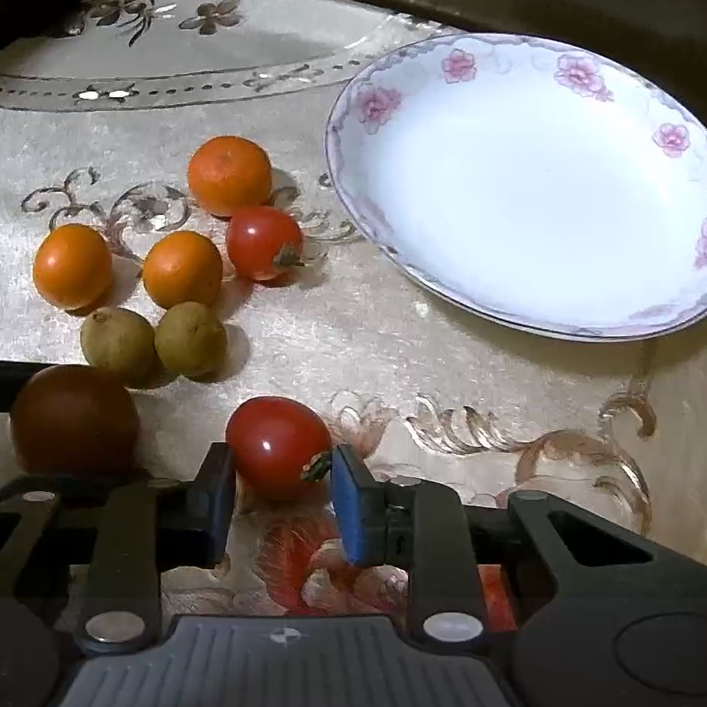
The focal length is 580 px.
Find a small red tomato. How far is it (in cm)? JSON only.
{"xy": [274, 435], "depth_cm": 15.2}
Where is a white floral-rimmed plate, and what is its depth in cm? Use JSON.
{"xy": [532, 179], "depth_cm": 23.3}
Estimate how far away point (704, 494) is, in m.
0.155
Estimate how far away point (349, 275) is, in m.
0.223
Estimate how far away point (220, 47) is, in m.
0.323
